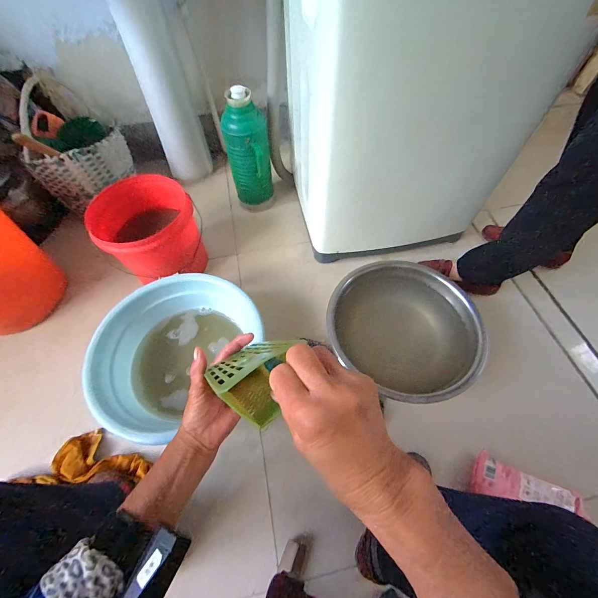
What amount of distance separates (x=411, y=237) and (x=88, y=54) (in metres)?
1.13

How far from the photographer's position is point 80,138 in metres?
0.97

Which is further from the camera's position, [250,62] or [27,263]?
[250,62]

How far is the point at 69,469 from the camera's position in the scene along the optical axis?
59.0 cm

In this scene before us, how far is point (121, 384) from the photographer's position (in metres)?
0.64

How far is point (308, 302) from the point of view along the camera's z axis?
2.777ft

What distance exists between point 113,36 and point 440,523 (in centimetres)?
134.7

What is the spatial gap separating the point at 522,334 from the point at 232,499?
82.0cm

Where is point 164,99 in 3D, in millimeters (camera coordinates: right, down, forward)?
(-415, -615, 882)

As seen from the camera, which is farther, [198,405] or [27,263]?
[27,263]

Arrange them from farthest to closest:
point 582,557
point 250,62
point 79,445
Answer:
point 250,62
point 79,445
point 582,557

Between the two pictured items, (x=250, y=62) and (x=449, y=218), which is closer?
(x=449, y=218)

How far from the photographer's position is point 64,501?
0.35 meters

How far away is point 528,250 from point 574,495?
0.50 m

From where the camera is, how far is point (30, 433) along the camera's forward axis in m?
0.68

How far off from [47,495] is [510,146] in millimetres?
1030

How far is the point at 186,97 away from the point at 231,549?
3.950 feet

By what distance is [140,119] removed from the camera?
1071 millimetres

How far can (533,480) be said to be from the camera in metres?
0.55

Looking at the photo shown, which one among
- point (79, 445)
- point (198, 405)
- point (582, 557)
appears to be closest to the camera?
point (582, 557)

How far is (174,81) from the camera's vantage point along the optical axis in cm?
86.1

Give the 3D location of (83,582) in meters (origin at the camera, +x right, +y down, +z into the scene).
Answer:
(-0.179, 0.236, 0.238)

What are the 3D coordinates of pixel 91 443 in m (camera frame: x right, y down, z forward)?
(-0.463, 0.322, 0.636)
